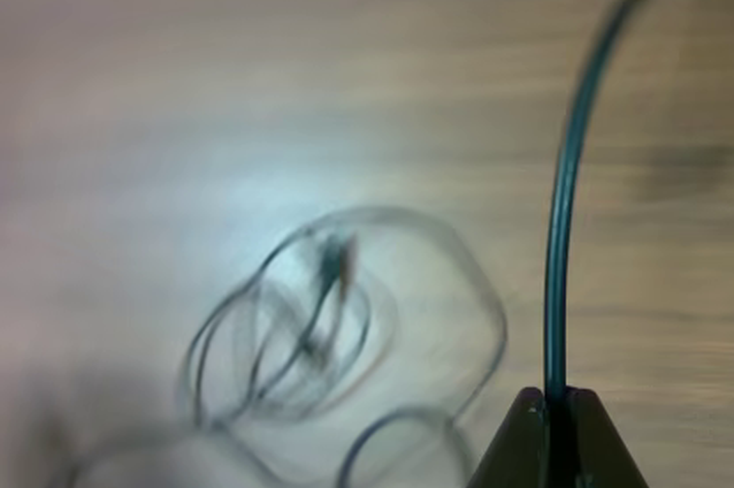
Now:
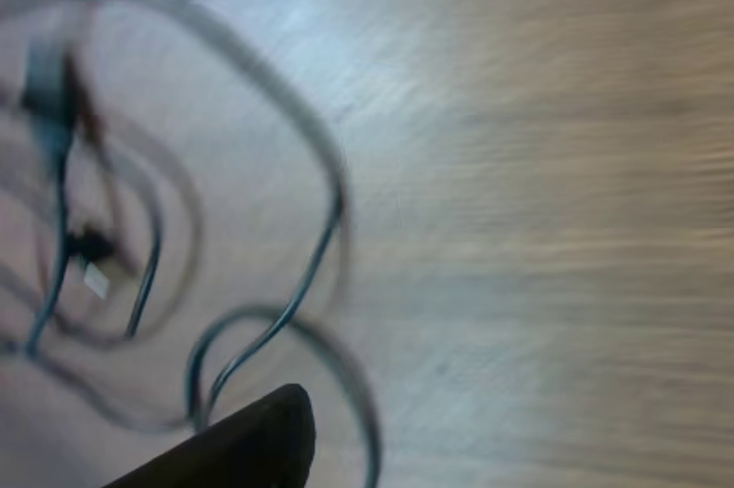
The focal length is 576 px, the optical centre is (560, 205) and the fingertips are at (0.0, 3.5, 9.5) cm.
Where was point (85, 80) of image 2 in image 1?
[351, 259]
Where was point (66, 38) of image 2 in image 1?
[354, 237]
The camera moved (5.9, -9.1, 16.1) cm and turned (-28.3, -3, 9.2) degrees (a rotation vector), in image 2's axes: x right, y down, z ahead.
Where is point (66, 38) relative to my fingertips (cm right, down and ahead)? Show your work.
Match in image 1: (354, 237)
Lens distortion: small
Without the rotation = (354, 237) rotated by (28.3, 3, -9.2) degrees = (356, -27)
Shift in x = 356 - 66 = 290 px
Pixels from centre = 356 - 560 = -204 px
Depth = (focal length × move right - pixels from centre × move ahead) / shift = (576 × 5.9 - (-204) × 16.1) / 290 = (3398.4 - (-3284.4)) / 290 = 6682.8 / 290 = 23.0 cm
Right of the camera ≈ -20.0 cm
Down from the camera ≈ -6.8 cm
From the fingertips = (right, down, depth) - fingertips = (-20.0, -6.8, 23.0) - (0.0, 3.5, 9.5) = (-20.0, -10.3, 13.5) cm
Between the fingers? no
